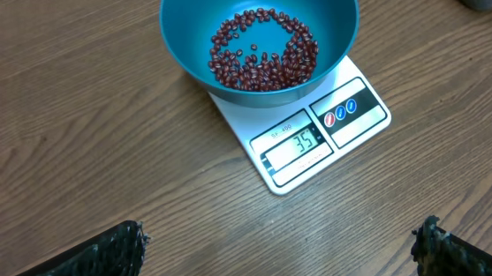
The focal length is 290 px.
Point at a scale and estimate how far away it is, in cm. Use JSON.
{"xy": [298, 135], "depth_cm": 29.3}
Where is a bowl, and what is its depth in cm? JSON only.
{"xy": [203, 2], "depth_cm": 28.3}
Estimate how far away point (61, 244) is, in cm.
26.9
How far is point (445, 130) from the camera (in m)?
0.320
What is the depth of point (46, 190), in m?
0.286
